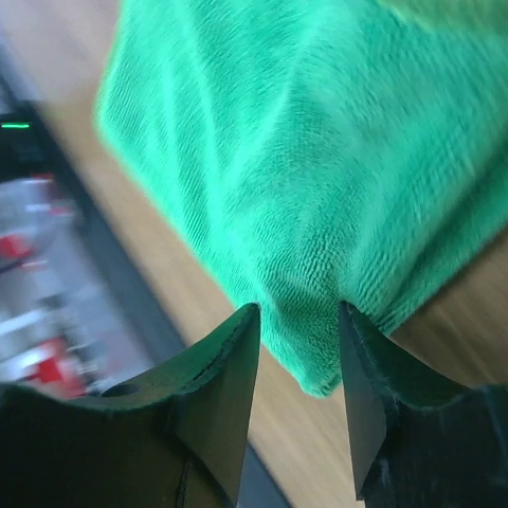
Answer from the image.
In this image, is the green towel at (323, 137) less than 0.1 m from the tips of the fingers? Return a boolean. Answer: true
